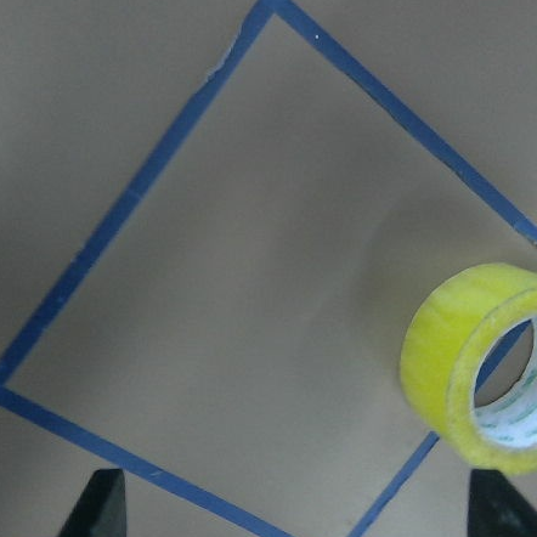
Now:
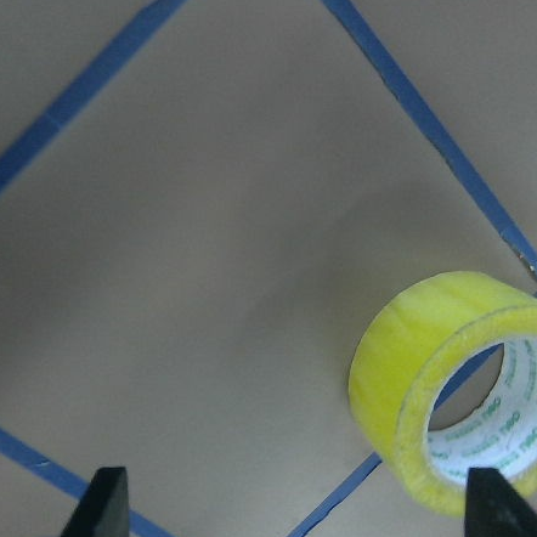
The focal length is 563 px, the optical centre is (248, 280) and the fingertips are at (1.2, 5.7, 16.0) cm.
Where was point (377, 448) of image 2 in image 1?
[433, 427]
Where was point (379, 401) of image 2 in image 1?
[428, 385]
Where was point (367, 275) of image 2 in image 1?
[403, 278]
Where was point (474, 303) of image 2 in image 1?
[498, 290]
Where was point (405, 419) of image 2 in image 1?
[452, 396]
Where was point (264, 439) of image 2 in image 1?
[333, 430]
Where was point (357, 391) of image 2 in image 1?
[408, 380]
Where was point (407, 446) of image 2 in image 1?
[458, 419]
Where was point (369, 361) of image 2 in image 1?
[415, 352]
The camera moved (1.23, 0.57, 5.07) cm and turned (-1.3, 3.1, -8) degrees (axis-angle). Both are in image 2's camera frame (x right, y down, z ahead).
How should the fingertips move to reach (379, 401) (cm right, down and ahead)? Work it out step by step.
In image 1: (428, 385)
Lens distortion: small
Corrected for the turn = (428, 385) rotated by (1.3, -3.1, 8) degrees = (379, 392)
Disparity in y = 392 - 401 = -9 px, too small to triangulate
Estimated depth ~ 25.6 cm
Right of the camera = (x - centre x) * depth / focal length = (379 - 248) * 25.6 / 563 = 6.0 cm
Down from the camera = (y - centre y) * depth / focal length = (401 - 280) * 25.6 / 563 = 5.5 cm
Offset = (right, down, depth) - fingertips = (6.0, 5.5, 25.6) - (1.2, 5.7, 16.0) = (4.8, -0.2, 9.6) cm
Between the fingers? no
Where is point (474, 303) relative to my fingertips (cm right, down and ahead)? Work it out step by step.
In image 1: (498, 290)
Lens distortion: small
Corrected for the turn = (498, 290) rotated by (1.3, -3.1, 8) degrees = (459, 309)
Disparity in x = 459 - 474 = -15 px
Pixels from centre = 459 - 248 = 211 px
Depth = (focal length * move right - pixels from centre * move ahead) / disparity = (563 * 1.23 - 211 * 5.07) / (-15) = (692.49 - 1069.77) / (-15) = -377.28 / (-15) = 25.2 cm
Right of the camera = (x - centre x) * depth / focal length = (474 - 248) * 25.2 / 563 = 10.1 cm
Down from the camera = (y - centre y) * depth / focal length = (303 - 280) * 25.2 / 563 = 1.0 cm
Offset = (right, down, depth) - fingertips = (10.1, 1.0, 25.2) - (1.2, 5.7, 16.0) = (8.9, -4.7, 9.2) cm
Between the fingers? no
